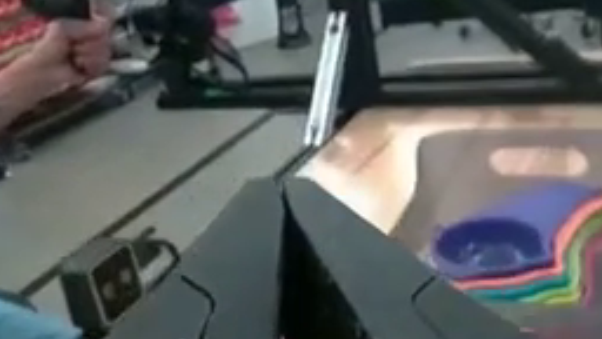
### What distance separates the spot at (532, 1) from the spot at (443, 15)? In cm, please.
13.0

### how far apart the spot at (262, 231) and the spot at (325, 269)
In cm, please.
1.0

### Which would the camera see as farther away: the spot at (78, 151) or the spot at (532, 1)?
spot at (78, 151)

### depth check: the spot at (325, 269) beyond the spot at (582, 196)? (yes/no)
No.

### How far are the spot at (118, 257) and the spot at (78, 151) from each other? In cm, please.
325.4

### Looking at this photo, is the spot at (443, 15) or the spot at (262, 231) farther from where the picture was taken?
spot at (443, 15)

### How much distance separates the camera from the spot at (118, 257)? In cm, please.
50.8

